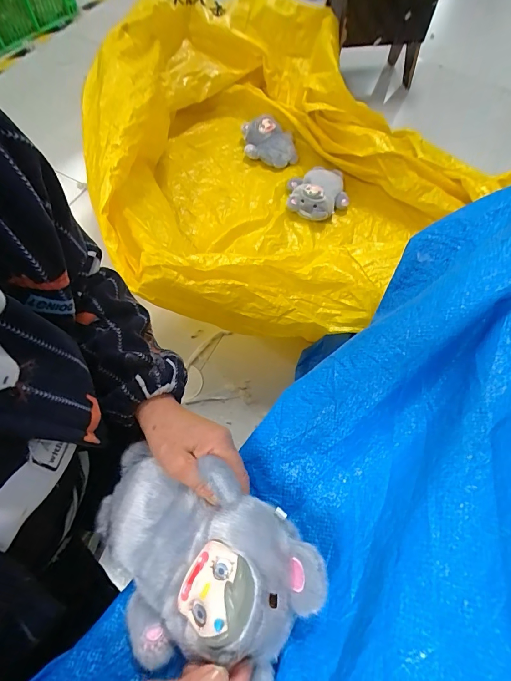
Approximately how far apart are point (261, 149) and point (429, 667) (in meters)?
1.13

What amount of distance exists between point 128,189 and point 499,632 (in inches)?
36.91

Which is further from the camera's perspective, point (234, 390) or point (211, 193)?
point (211, 193)

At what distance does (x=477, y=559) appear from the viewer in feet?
0.72

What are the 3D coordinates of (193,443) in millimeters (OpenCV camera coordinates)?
(-55, 91, 312)

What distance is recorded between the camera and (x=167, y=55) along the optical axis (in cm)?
102.3

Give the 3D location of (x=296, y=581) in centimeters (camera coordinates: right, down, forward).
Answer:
(3.0, 17.9, 26.3)

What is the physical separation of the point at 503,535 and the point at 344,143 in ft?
3.36

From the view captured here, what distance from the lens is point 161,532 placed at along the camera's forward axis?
0.971ft

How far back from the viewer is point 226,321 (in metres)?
0.69

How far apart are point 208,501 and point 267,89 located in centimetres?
118.1

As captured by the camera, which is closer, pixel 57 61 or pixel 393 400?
pixel 393 400

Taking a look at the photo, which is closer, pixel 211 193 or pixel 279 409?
pixel 279 409

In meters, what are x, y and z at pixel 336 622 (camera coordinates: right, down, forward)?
(0.060, 0.210, 0.263)

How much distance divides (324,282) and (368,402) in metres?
0.40

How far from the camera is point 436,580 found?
21.9 cm

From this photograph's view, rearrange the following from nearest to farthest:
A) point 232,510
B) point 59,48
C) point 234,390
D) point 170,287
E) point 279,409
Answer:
1. point 232,510
2. point 279,409
3. point 170,287
4. point 234,390
5. point 59,48

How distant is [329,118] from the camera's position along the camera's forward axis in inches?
40.33

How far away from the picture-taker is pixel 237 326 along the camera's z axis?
2.294 ft

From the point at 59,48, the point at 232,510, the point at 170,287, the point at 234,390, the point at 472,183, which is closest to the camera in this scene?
the point at 232,510

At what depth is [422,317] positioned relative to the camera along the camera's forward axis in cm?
32.3

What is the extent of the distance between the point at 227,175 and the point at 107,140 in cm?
38.9

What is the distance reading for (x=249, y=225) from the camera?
97.2 centimetres
